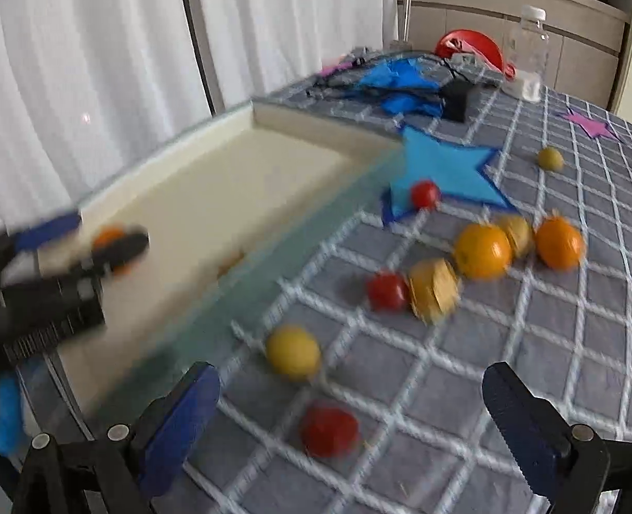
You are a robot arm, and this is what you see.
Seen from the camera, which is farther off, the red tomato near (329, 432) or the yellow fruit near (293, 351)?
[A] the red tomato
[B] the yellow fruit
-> B
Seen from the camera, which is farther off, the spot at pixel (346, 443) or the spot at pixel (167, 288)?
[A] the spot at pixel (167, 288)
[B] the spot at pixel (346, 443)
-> A
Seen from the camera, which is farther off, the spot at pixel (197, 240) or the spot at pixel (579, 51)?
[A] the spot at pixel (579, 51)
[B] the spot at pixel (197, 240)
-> A
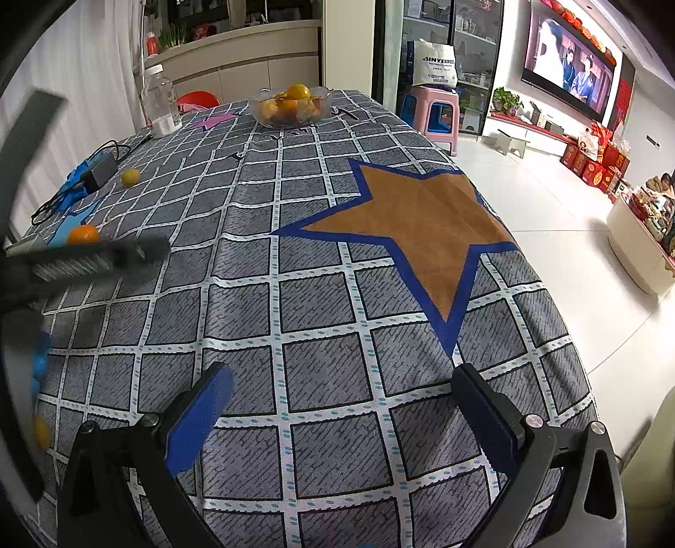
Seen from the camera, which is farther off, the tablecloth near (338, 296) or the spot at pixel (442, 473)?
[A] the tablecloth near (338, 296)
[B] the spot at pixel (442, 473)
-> A
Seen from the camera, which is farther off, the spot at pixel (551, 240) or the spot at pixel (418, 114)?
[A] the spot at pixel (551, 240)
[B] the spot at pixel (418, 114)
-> B
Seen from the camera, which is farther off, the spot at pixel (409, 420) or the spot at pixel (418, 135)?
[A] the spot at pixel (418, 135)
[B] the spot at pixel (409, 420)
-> A
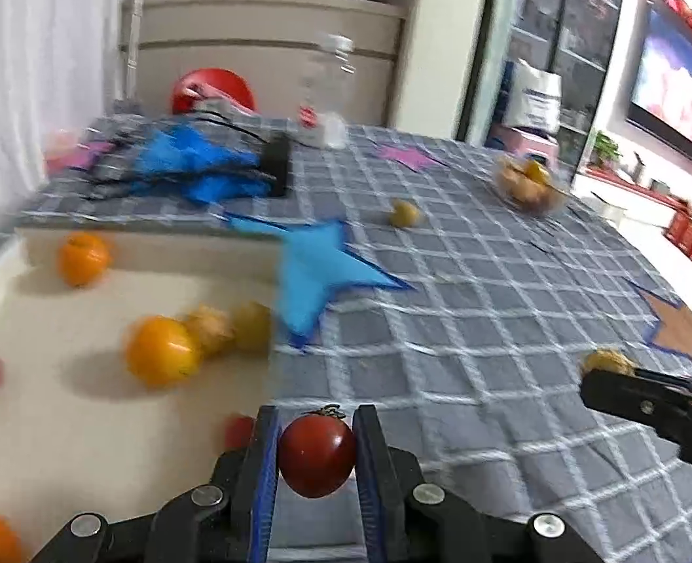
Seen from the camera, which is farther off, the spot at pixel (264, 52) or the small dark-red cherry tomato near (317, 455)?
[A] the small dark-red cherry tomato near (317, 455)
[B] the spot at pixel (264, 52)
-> B
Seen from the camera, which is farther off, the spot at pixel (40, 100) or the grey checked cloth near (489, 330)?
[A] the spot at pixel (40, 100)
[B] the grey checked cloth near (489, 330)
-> A
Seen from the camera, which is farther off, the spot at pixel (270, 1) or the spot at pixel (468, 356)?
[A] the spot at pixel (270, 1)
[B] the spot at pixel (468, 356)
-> A
